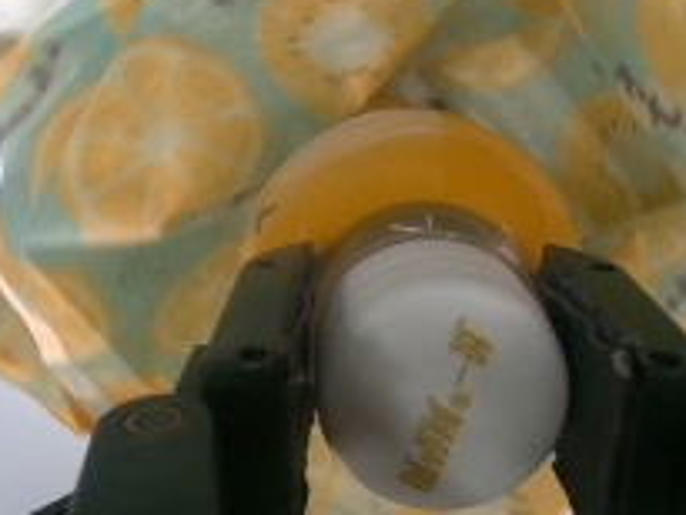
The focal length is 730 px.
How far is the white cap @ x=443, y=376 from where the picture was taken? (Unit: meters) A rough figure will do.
The camera is 0.08 m from the white cap @ x=443, y=376.
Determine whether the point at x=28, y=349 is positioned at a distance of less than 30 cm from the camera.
Yep.
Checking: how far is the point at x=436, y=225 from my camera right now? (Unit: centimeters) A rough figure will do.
About 10 cm.
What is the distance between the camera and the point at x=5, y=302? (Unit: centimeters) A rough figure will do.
Its depth is about 20 cm.
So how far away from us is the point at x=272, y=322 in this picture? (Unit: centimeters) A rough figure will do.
Roughly 8 cm.
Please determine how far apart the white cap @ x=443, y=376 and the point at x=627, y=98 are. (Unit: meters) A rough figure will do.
Somewhere around 0.14 m.
